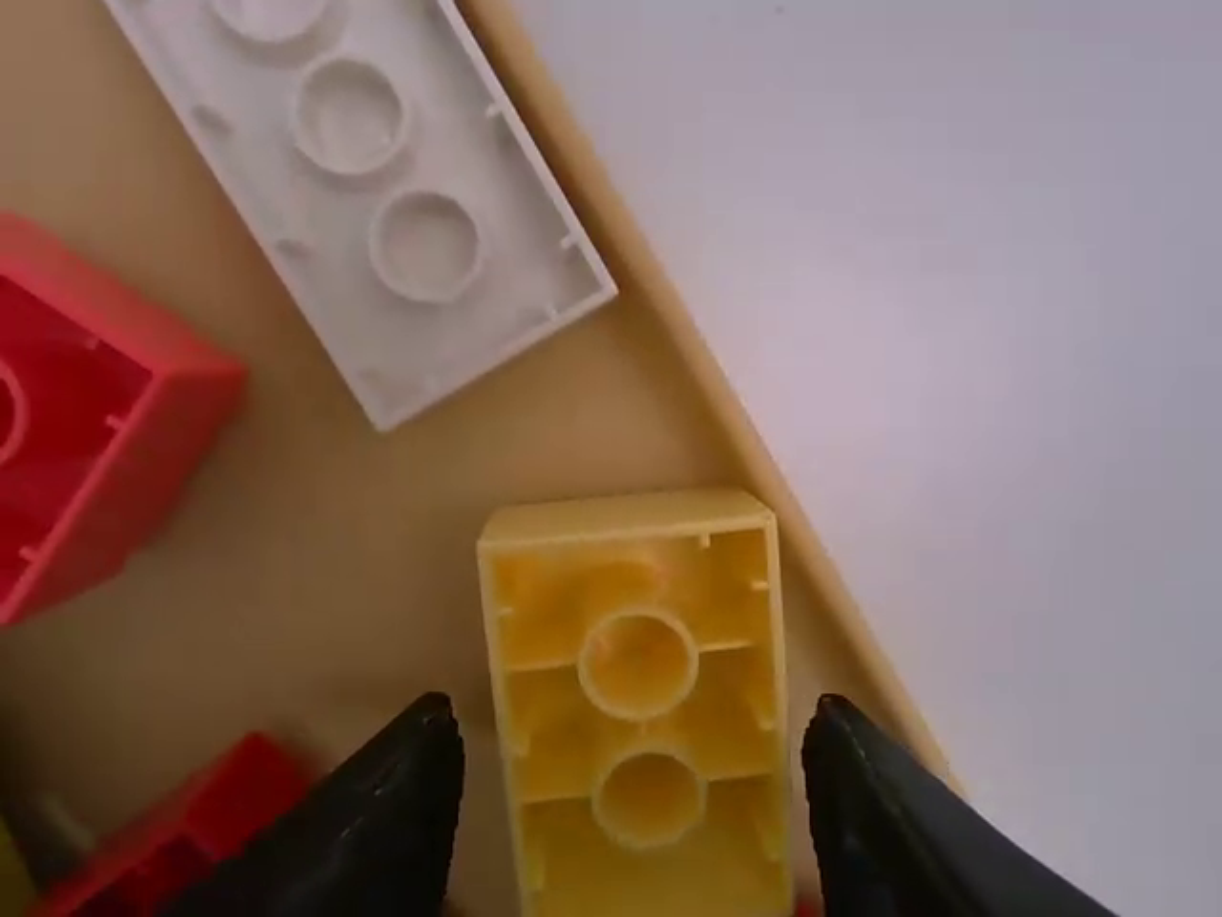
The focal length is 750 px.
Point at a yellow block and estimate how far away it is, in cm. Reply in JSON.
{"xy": [640, 669], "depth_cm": 8.3}
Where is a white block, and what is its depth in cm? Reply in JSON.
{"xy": [361, 182], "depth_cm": 8.4}
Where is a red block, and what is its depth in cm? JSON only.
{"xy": [96, 421], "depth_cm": 7.8}
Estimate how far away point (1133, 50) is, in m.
0.101
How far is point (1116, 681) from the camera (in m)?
0.114
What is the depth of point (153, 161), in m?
0.091
